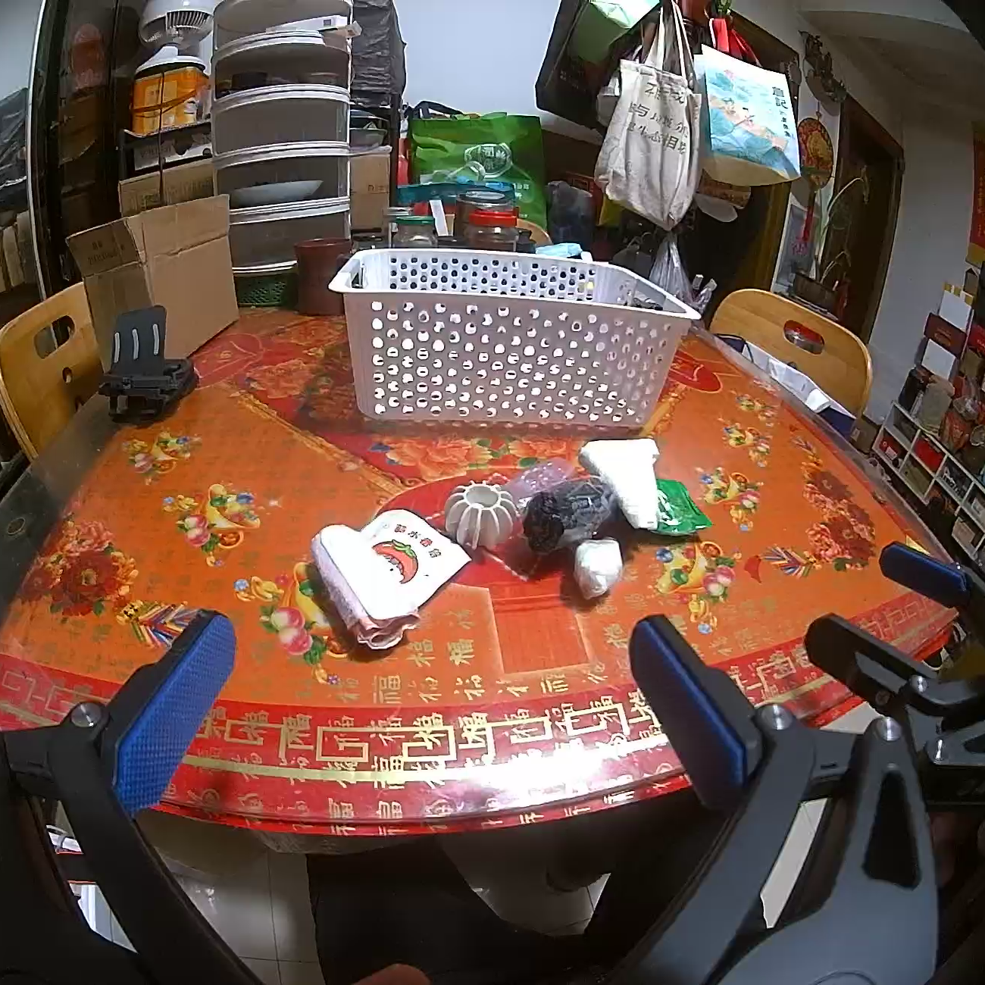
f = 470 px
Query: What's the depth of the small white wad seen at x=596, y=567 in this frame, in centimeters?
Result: 24.5 cm.
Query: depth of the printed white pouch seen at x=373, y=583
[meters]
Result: 0.230 m.
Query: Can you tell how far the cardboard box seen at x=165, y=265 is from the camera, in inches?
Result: 17.2 in.
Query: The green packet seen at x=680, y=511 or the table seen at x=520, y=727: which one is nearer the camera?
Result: The table.
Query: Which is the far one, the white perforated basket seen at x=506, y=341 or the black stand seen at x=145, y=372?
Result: The black stand.
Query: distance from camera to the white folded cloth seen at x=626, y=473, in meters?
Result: 0.289 m.
